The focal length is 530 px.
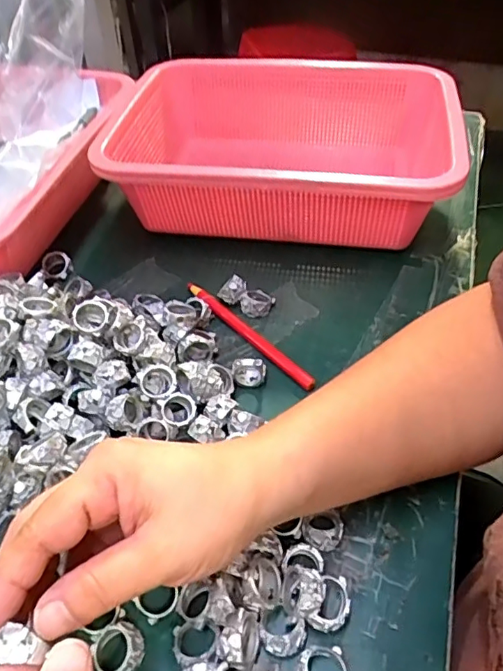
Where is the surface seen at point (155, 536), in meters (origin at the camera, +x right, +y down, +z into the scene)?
(-0.037, 0.078, 0.207)

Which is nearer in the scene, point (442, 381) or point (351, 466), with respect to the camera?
point (351, 466)

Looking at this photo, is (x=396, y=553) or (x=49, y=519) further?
(x=396, y=553)

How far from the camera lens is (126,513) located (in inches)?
8.50

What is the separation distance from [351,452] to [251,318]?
185mm

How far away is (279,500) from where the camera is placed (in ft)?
0.777

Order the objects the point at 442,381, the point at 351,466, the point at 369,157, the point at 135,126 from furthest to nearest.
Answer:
the point at 369,157, the point at 135,126, the point at 442,381, the point at 351,466

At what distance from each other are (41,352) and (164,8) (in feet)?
5.198

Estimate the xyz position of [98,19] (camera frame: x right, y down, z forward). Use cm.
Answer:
(-16.2, -33.5, 56.6)

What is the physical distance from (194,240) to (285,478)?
0.964 ft

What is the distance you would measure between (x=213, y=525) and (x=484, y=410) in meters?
0.161

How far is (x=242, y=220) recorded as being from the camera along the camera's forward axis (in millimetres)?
454

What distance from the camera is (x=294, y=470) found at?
0.241 m

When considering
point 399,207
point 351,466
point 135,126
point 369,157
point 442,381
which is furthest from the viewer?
point 369,157

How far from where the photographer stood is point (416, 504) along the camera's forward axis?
0.312m

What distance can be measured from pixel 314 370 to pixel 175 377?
104 mm

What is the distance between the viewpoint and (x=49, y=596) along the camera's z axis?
203 millimetres

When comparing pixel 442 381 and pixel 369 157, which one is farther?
pixel 369 157

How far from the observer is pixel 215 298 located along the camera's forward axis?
42.4 cm

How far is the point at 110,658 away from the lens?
0.260m

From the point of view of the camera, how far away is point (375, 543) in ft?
0.972

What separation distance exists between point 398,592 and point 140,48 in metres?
1.631

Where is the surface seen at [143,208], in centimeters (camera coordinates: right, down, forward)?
(-9.3, -11.0, 46.3)
